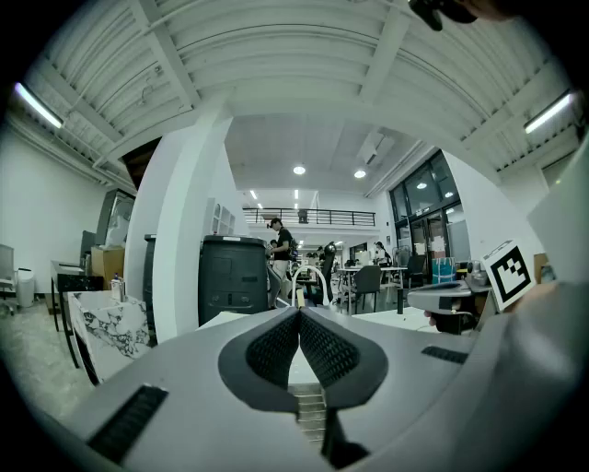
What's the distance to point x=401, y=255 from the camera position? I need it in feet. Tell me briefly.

About 16.0 feet.

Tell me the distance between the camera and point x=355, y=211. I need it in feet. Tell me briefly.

21.5 feet, roughly.

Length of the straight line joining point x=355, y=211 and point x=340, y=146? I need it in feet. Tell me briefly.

About 10.4 feet apart.

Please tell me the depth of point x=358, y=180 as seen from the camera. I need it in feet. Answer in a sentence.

I'd say 20.5 feet.

